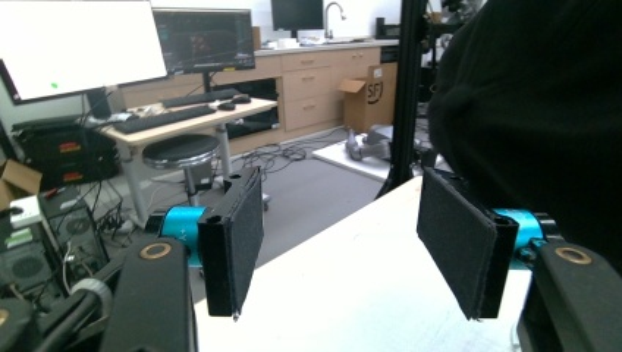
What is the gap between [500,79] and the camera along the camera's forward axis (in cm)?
17.1

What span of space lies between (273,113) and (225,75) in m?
0.579

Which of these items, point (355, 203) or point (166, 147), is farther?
point (355, 203)

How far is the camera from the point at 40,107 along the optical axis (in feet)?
7.605

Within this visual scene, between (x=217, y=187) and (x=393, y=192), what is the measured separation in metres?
1.676

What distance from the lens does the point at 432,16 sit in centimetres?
128.9

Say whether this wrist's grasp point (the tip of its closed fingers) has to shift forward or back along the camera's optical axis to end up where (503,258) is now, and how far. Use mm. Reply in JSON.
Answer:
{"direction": "back", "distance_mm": 43}

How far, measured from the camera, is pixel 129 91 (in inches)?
84.86

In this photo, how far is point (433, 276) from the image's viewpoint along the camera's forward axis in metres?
0.503

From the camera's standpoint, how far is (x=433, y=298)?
1.515 feet

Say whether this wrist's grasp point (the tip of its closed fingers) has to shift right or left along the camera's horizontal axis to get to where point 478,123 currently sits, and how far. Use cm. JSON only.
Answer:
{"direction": "right", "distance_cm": 8.5}

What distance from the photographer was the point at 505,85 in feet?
0.556

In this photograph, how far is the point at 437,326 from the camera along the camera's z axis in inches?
16.51

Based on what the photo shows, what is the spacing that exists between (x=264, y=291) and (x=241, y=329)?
73 millimetres

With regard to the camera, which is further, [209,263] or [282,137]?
[282,137]

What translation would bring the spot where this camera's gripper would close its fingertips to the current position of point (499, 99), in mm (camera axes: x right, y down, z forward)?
(93, -49, 58)

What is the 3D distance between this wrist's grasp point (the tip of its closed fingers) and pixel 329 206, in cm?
185.9

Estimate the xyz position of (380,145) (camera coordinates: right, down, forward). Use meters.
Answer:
(0.522, -0.226, 2.399)

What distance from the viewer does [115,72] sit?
140.3 cm

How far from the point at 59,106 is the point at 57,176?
561 mm

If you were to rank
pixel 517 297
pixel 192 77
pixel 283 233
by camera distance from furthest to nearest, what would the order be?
pixel 192 77
pixel 283 233
pixel 517 297

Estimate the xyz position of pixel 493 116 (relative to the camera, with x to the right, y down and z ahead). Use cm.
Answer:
(9.9, -3.2, 17.3)

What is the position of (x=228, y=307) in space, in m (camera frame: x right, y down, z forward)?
(-0.021, 0.033, 0.079)

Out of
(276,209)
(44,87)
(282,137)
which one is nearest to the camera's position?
(44,87)

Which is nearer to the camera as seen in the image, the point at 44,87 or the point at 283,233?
the point at 44,87

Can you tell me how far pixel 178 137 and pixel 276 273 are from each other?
113.5 cm

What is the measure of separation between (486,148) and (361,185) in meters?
2.023
